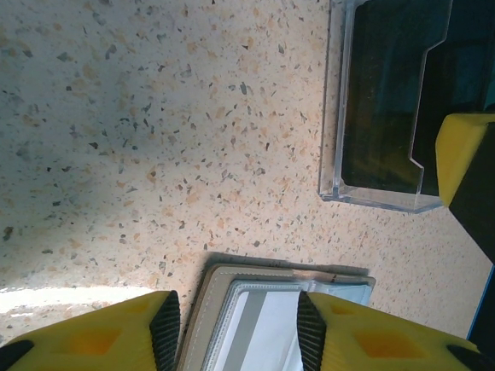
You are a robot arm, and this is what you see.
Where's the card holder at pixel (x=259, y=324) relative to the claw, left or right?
right
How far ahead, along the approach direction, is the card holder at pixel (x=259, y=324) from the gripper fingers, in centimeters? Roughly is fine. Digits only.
5
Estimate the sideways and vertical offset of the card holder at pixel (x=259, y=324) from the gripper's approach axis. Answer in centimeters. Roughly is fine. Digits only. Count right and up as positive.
(1, -6)
